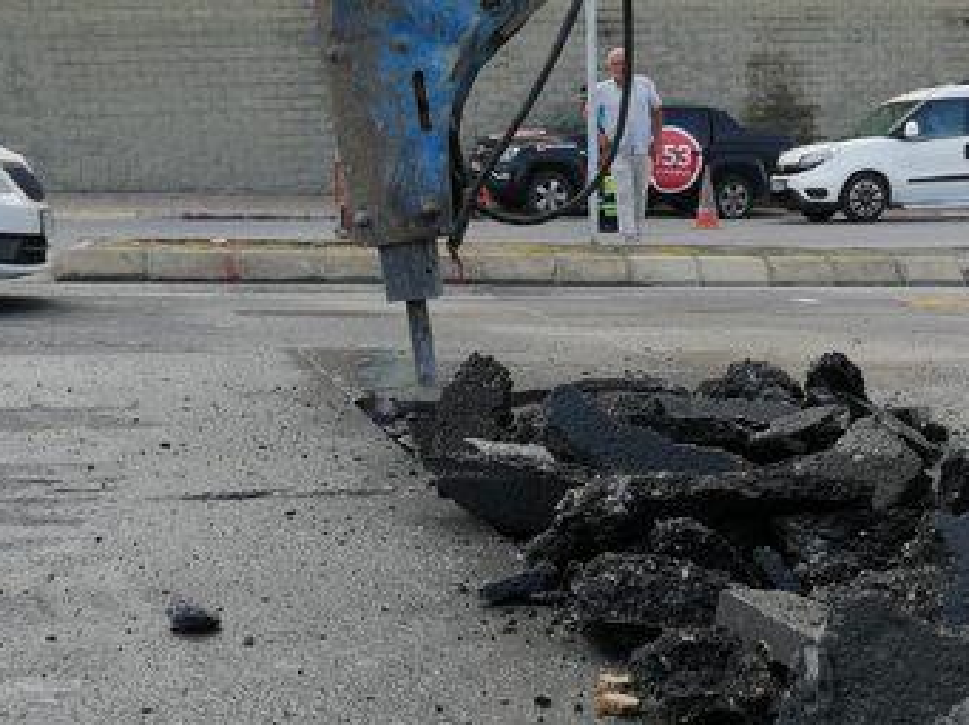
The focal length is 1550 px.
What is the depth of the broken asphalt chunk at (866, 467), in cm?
428.1
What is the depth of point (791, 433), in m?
4.81
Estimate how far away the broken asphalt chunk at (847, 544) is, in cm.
385.7
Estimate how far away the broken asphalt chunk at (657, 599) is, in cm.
338.3
